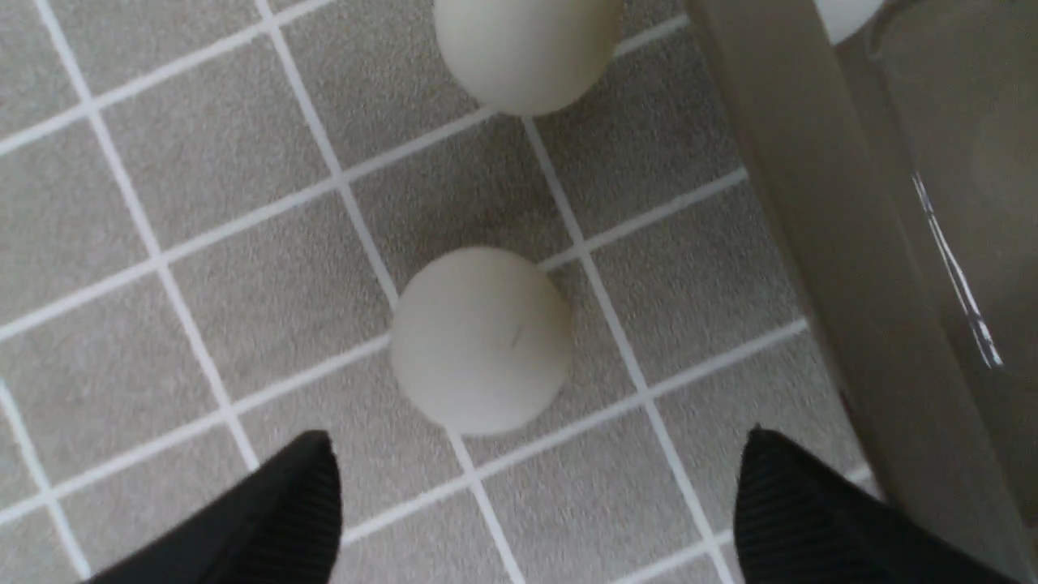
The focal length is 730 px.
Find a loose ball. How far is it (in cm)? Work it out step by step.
Location: (480, 341)
Edges: (422, 270), (541, 413)
Size in the image = sqrt((541 - 422)^2 + (413 - 270)^2) = 186 px
True size ≈ 3.9 cm
Distance from the camera = focal length * true size / size in the image = 730 * 3.9 / 186 = 15.3 cm
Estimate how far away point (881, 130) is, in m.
0.182
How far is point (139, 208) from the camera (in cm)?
18.1
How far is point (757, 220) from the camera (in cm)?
18.4
